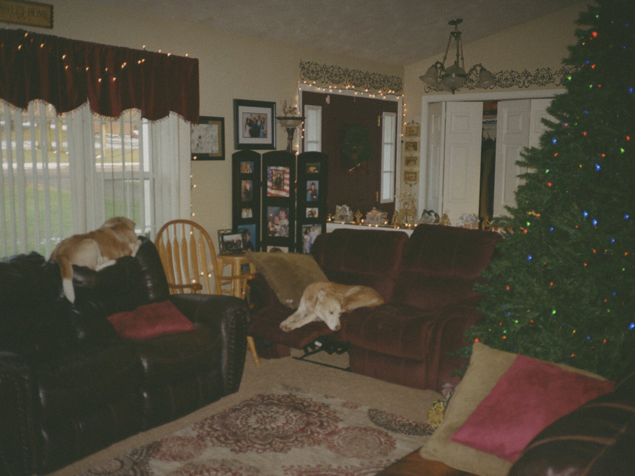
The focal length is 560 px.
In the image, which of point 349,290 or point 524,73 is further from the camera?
point 524,73

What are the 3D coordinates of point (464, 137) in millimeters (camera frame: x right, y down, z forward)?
(1860, -1266, 7057)

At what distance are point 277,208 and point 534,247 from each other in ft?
11.3

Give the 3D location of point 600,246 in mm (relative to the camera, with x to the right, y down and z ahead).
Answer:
(1013, 29, 1994)

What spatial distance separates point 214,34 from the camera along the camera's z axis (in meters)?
5.03

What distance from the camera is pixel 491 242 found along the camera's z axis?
3.85 metres

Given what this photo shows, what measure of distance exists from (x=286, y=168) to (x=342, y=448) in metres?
3.01

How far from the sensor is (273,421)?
3.19 m

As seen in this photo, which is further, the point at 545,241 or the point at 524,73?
the point at 524,73

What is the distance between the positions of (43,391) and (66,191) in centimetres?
202

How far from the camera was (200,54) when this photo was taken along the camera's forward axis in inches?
194

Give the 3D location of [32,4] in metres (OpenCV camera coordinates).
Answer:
(-1.88, -1.54, 3.74)

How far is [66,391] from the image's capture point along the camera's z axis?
8.77 feet

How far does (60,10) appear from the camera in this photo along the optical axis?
3.92 meters

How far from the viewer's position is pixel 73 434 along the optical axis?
2.69 m

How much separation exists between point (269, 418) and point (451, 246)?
1756mm

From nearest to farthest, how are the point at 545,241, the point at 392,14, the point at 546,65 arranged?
the point at 545,241 → the point at 392,14 → the point at 546,65

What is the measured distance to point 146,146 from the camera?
4731 millimetres

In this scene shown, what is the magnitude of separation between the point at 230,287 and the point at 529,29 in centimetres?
461

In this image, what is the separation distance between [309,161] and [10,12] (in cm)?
275

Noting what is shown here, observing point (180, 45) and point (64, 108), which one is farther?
point (180, 45)

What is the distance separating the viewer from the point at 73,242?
3348mm

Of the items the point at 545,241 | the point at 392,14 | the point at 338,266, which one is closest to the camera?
the point at 545,241
